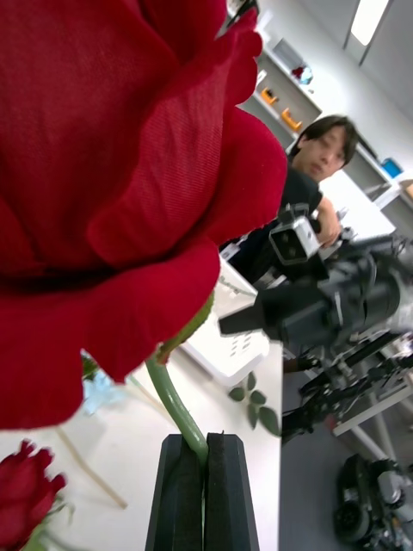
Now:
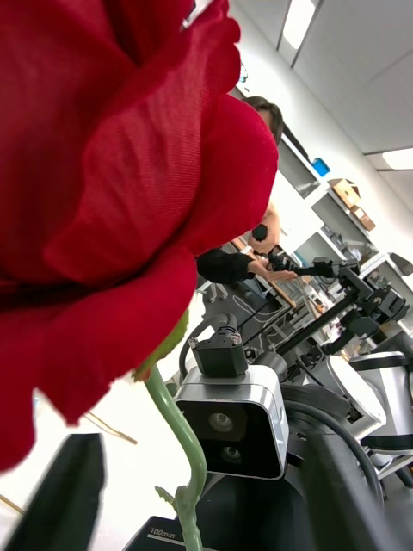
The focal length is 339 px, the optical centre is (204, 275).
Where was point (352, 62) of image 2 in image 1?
out of view
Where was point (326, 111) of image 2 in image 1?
[398, 108]
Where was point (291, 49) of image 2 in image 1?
[359, 46]
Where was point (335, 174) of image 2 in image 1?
[407, 175]
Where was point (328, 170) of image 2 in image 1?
[400, 170]
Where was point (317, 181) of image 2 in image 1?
[388, 183]
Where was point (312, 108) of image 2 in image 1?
[383, 106]
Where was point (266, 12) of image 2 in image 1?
[332, 11]
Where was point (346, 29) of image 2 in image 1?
out of view
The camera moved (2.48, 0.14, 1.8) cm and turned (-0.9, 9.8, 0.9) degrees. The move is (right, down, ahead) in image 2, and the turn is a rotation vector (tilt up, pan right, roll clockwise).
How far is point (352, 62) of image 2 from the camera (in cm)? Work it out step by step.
Match in image 1: out of view, so can't triangulate
Depth by eye ≈ 355.3 cm
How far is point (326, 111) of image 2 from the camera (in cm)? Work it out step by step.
Match in image 1: (398, 108)
Lens distortion: small
With the camera's turn undone = (398, 108) rotated by (0.9, -9.8, -0.9) degrees = (326, 112)
Parallax in y = 112 - 111 = 1 px, too small to triangulate
Depth by eye ≈ 460.6 cm
